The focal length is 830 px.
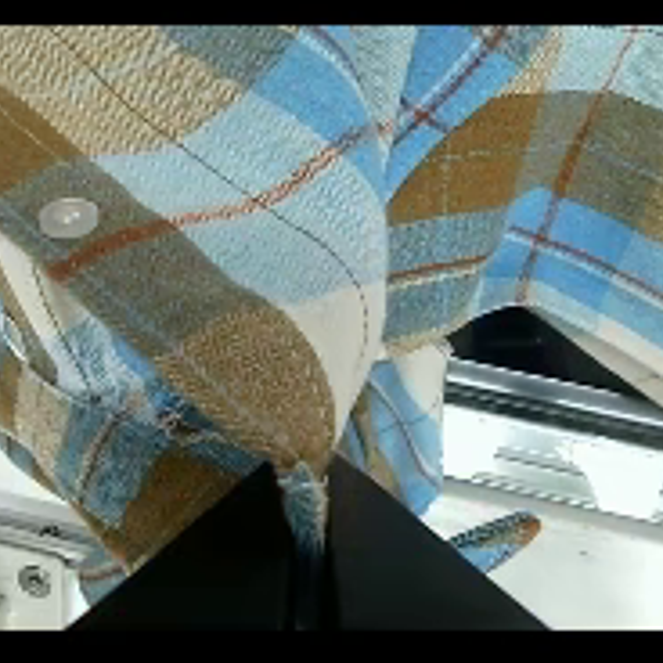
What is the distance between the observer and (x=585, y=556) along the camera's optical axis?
16.13 inches

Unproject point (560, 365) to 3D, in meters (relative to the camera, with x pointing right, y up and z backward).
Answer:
(0.102, -0.015, -0.370)

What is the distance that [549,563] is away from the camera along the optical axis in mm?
414

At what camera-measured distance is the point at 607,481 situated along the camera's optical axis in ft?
1.290

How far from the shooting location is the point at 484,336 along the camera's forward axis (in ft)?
1.215

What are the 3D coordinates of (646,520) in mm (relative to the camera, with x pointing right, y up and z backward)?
(151, -91, -397)

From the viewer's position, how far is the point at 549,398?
0.380m

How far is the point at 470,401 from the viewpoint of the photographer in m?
0.388

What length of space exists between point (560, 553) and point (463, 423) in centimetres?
8.6

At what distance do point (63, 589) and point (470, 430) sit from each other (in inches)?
10.00

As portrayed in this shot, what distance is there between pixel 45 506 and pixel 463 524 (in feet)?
0.753

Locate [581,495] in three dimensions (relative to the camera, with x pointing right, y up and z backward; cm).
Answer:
(12.0, -7.9, -39.8)

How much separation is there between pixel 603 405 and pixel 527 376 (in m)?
0.036

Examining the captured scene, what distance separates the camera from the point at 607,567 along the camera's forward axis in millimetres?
410

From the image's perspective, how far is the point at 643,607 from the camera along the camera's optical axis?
1.362 ft

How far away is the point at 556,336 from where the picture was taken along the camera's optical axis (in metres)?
0.364

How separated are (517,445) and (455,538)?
0.061 meters
